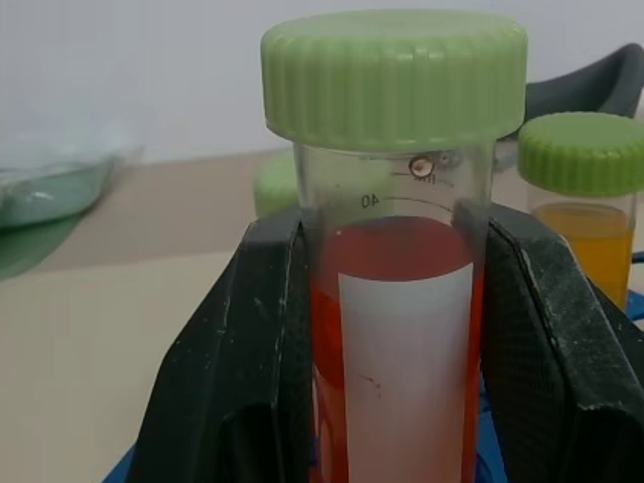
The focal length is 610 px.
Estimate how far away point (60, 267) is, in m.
0.385
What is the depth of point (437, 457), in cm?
8.5
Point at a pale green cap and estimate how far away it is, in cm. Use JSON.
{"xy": [358, 79], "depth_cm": 6.5}
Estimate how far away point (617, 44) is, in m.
0.543
